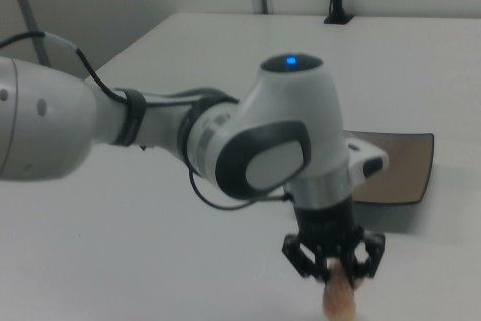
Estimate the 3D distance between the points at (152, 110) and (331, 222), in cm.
25.3
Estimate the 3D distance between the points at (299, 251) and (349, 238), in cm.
7.4
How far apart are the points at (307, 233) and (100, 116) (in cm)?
29.8
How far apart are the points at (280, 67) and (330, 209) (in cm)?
19.2
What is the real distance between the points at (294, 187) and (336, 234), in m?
0.09
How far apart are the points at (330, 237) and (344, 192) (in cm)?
6.5
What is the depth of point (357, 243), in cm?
76.6
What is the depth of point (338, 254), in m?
0.77
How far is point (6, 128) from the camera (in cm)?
49.6
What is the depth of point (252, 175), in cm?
63.1
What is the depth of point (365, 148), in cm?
74.3
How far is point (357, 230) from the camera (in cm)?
76.2
